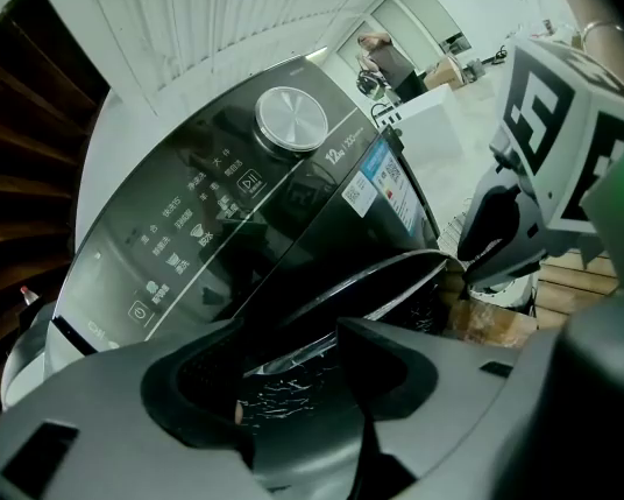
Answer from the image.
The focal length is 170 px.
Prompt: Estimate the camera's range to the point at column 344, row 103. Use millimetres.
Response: 170 mm or so.

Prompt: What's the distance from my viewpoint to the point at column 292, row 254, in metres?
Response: Looks like 0.153 m.

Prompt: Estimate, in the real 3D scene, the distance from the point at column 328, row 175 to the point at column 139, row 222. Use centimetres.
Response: It comes to 17.2 cm.

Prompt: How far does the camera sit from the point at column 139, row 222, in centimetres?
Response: About 9.5 cm.

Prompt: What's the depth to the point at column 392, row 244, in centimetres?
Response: Close to 20.9 cm.

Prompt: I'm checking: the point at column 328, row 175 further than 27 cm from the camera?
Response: No.

